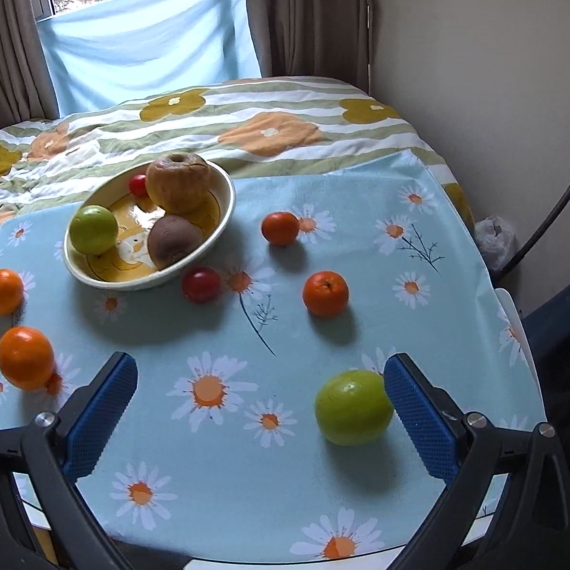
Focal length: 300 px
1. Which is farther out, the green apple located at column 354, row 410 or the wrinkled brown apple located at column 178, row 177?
The wrinkled brown apple
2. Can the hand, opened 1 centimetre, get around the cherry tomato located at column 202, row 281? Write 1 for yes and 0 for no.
0
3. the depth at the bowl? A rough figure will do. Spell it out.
Thirty-three centimetres
